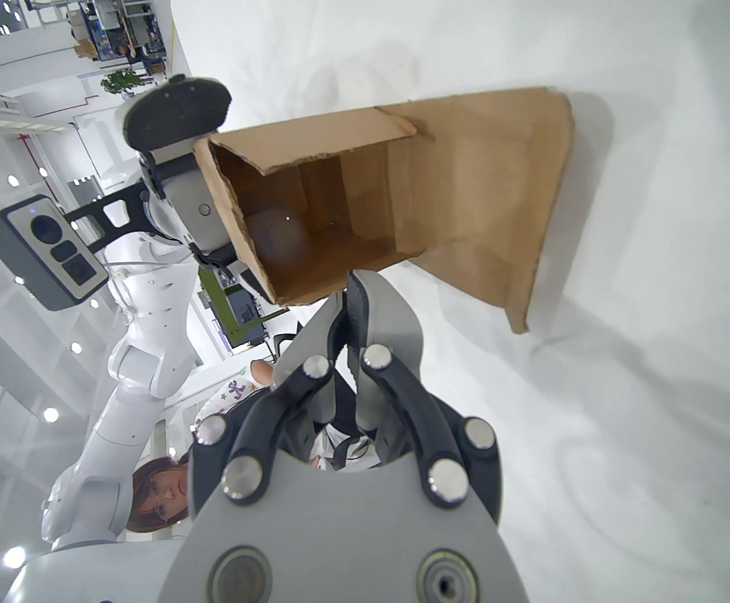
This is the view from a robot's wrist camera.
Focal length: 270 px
is the camera less than 200 mm away from the spot at [627, 444]

Yes

is the camera less than 150 mm away from the spot at [365, 378]

Yes

is the camera less than 39 mm away from the spot at [252, 138]

No

